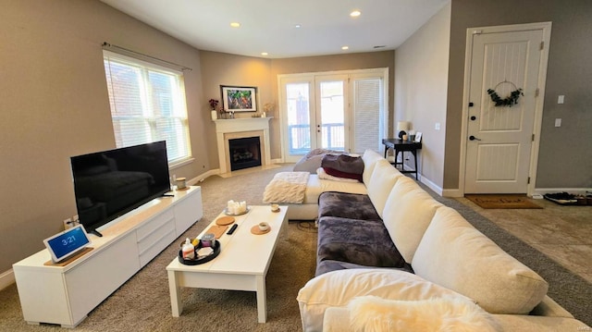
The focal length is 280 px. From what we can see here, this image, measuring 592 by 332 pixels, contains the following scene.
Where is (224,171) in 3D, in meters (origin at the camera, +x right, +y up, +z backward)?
(-1.64, -0.13, -6.33)

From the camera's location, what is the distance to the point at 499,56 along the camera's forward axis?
3.74m

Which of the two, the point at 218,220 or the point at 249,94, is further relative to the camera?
the point at 249,94

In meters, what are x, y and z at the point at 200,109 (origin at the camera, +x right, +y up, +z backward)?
(-2.00, 1.18, -5.79)

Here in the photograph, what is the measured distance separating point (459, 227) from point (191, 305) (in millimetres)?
1811

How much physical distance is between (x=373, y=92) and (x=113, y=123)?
18.3 feet

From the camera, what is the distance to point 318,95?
23.1ft

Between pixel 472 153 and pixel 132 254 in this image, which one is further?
pixel 472 153

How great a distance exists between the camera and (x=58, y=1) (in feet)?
9.16

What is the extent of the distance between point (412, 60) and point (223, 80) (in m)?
3.97

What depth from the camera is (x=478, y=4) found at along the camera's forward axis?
3.66m

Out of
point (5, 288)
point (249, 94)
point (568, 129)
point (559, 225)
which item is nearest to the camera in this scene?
point (5, 288)

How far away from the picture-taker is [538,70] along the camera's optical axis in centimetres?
371

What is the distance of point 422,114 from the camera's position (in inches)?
195

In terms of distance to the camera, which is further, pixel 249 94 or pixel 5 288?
pixel 249 94

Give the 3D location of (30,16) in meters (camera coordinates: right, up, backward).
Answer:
(-2.42, 1.37, -2.53)

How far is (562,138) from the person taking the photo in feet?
12.6

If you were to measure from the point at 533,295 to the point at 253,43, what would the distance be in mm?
5643

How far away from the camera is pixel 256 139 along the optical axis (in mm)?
6793

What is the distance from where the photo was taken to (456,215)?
1.40 metres

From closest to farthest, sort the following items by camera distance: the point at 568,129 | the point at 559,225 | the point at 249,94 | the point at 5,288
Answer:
the point at 5,288
the point at 559,225
the point at 568,129
the point at 249,94

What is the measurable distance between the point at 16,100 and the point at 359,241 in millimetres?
3097

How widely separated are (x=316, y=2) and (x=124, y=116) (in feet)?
9.89
